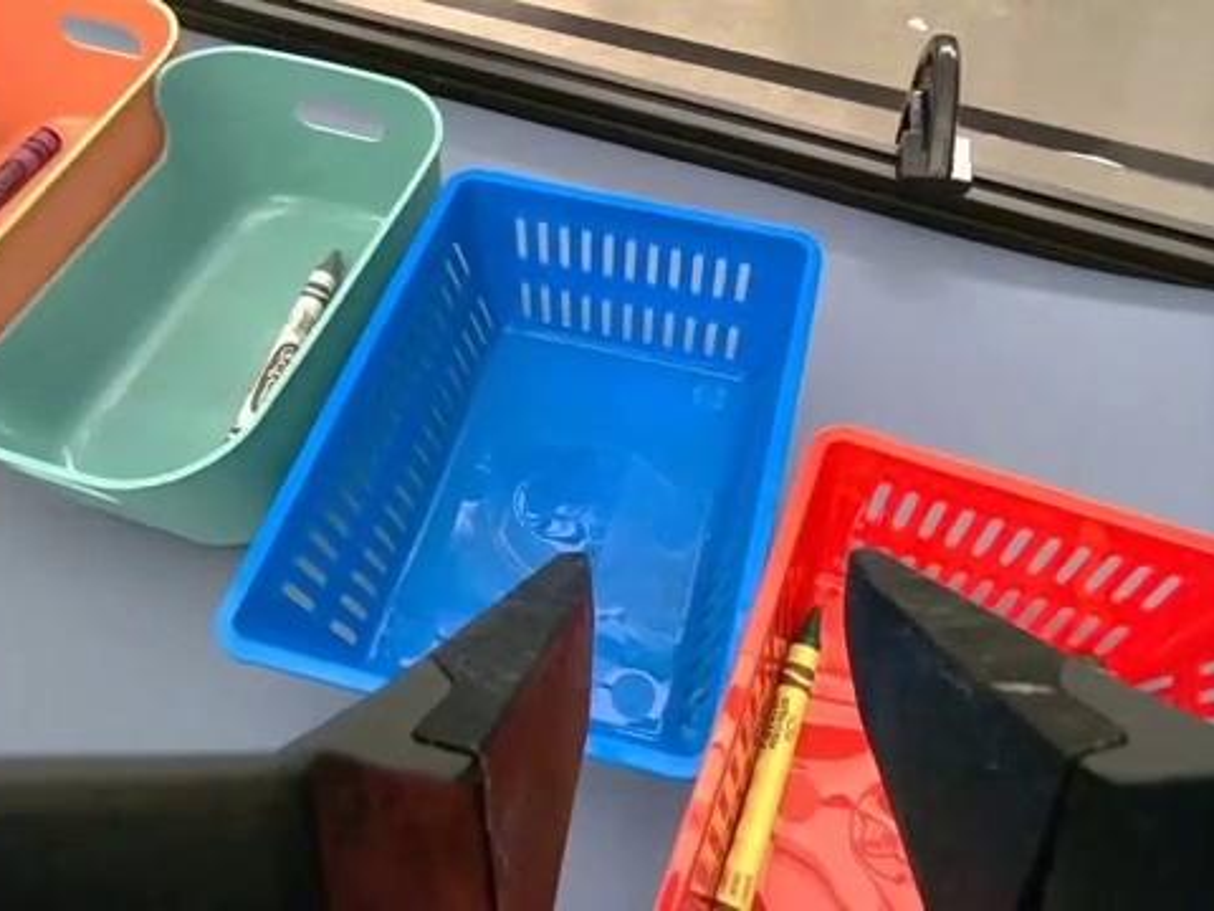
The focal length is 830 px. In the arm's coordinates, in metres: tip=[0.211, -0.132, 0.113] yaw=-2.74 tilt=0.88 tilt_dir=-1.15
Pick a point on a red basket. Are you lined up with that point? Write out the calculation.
Red basket: at (1144, 595)
Where the gripper would land, going straight down: (712, 711)
Error right in the picture ≈ 0.109 m
Error up in the picture ≈ 0.032 m
Picture right, in the arm's axes = (cos(yaw), sin(yaw)) = (cos(-2.74), sin(-2.74)) = (-0.920, -0.391)
Picture up, in the arm's axes = (-sin(yaw), cos(yaw)) = (0.391, -0.920)
Move = error right × picture right + error up × picture up = 0.109 × (-0.920, -0.391) + 0.032 × (0.391, -0.920) = (-0.088, -0.072) m
Target = tip + move = (0.211, -0.132) + (-0.088, -0.072) = (0.123, -0.204) m
Length of the move = √((-0.088)² + (-0.072)²) = 0.114 m
Lined up (within 0.02 m)? 0.114 ≥ 0.02, so no
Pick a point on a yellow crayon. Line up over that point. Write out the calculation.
Yellow crayon: at (749, 838)
Where the gripper would land, going straight down: (712, 711)
Error right in the picture ≈ 0.010 m
Error up in the picture ≈ -0.020 m
Picture right, in the arm's axes = (cos(yaw), sin(yaw)) = (cos(-2.74), sin(-2.74)) = (-0.920, -0.391)
Picture up, in the arm's axes = (-sin(yaw), cos(yaw)) = (0.391, -0.920)
Move = error right × picture right + error up × picture up = 0.010 × (-0.920, -0.391) + (-0.020) × (0.391, -0.920) = (-0.017, 0.014) m
Target = tip + move = (0.211, -0.132) + (-0.017, 0.014) = (0.194, -0.118) m
Length of the move = √((-0.017)² + 0.014²) = 0.022 m
Lined up before the move (within 0.02 m)? 0.022 ≥ 0.02, so no
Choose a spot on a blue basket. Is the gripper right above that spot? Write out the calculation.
Blue basket: at (560, 408)
Where the gripper would land, going straight down: (712, 711)
Error right in the picture ≈ -0.044 m
Error up in the picture ≈ 0.109 m
Picture right, in the arm's axes = (cos(yaw), sin(yaw)) = (cos(-2.74), sin(-2.74)) = (-0.920, -0.391)
Picture up, in the arm's axes = (-sin(yaw), cos(yaw)) = (0.391, -0.920)
Move = error right × picture right + error up × picture up = -0.044 × (-0.920, -0.391) + 0.109 × (0.391, -0.920) = (0.083, -0.083) m
Target = tip + move = (0.211, -0.132) + (0.083, -0.083) = (0.294, -0.215) m
Length of the move = √(0.083² + (-0.083)²) = 0.117 m
Lined up (within 0.02 m)? 0.117 ≥ 0.02, so no
